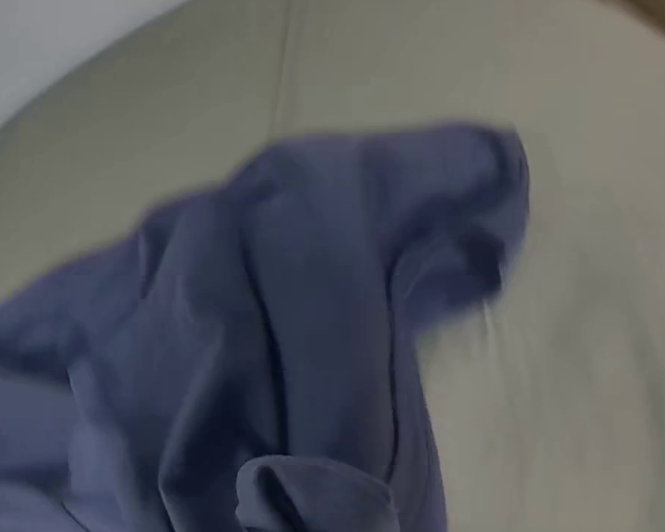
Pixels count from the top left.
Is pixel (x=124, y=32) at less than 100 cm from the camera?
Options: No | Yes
Yes
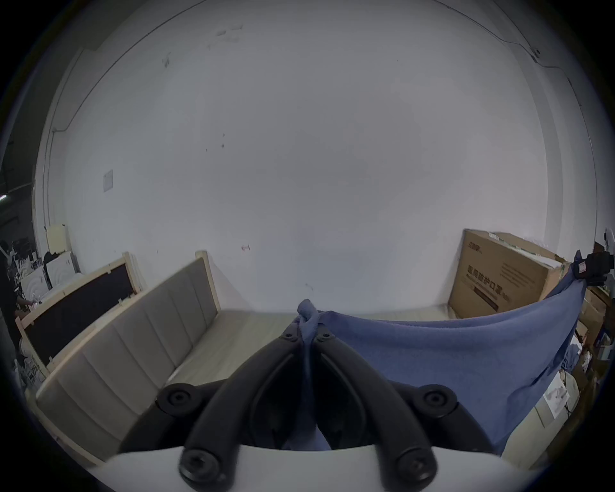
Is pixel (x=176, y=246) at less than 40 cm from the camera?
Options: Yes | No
No
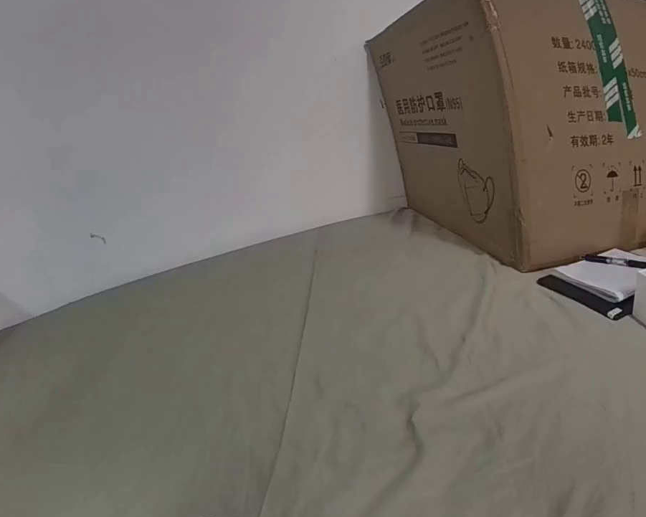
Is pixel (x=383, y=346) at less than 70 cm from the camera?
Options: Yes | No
Yes
